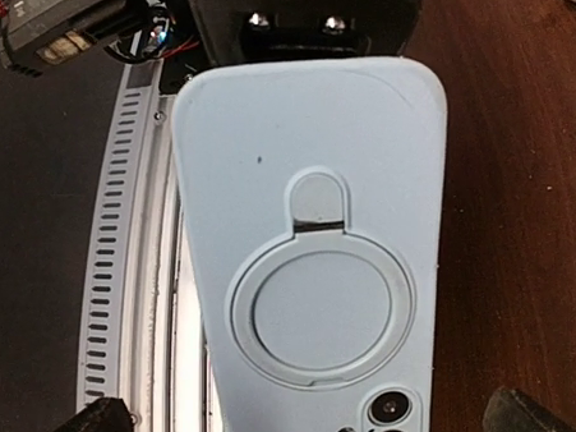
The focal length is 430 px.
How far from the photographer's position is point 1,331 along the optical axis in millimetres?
335

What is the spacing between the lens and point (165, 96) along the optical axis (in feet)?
1.342

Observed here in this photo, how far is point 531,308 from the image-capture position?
1.021 ft

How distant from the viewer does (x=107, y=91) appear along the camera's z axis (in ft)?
1.377

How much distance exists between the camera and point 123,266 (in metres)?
0.351

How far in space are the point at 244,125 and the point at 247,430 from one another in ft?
0.333

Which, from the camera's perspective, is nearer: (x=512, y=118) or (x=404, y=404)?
(x=404, y=404)

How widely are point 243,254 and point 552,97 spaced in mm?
408

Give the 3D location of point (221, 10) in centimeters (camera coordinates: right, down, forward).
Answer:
(-1.8, -5.5, 10.7)

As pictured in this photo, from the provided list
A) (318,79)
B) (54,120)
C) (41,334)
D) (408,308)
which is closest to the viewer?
(318,79)

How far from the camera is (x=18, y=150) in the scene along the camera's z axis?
403mm

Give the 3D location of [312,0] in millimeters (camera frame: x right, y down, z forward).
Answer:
(6, -58, 107)

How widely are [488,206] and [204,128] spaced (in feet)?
1.006

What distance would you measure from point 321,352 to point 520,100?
369mm

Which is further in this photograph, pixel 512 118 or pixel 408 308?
pixel 512 118

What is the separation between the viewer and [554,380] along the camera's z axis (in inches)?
11.33

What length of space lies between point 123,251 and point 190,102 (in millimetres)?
283

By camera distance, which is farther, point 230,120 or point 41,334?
point 41,334

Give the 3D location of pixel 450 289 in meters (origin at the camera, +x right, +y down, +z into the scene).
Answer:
(0.128, 0.059, 0.324)

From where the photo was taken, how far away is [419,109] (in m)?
0.107

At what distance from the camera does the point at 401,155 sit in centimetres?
11.1

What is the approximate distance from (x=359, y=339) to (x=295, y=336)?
2.0 cm

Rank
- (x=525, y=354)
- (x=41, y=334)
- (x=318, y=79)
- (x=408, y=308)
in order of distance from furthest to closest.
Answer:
1. (x=41, y=334)
2. (x=525, y=354)
3. (x=408, y=308)
4. (x=318, y=79)
